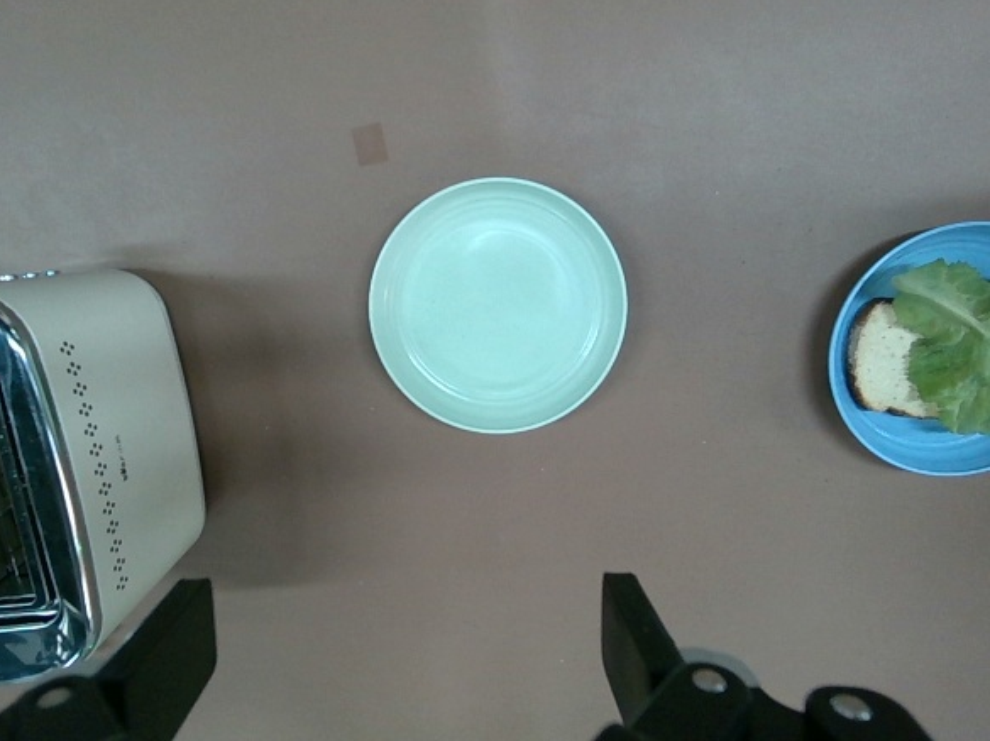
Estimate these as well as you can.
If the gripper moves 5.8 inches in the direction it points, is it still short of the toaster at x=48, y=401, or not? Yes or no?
yes
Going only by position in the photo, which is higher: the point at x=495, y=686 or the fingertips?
the fingertips
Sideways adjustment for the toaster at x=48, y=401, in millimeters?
left: 225
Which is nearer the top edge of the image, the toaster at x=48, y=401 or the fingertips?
the toaster at x=48, y=401
